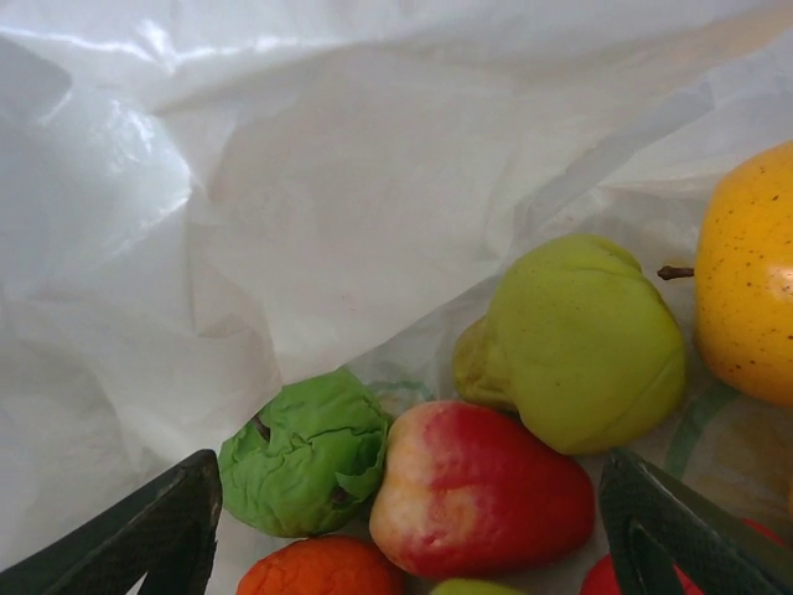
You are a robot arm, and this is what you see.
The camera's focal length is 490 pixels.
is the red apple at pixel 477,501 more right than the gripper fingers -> yes
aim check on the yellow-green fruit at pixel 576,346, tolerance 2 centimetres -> no
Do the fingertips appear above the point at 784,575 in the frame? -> yes
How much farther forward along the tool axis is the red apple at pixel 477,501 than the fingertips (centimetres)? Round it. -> around 4 centimetres
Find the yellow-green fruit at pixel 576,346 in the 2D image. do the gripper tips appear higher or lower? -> lower
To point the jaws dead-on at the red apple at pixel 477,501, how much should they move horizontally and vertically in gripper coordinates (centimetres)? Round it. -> 2 centimetres to the right and 5 centimetres down
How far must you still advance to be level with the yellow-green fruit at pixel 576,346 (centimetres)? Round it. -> around 5 centimetres
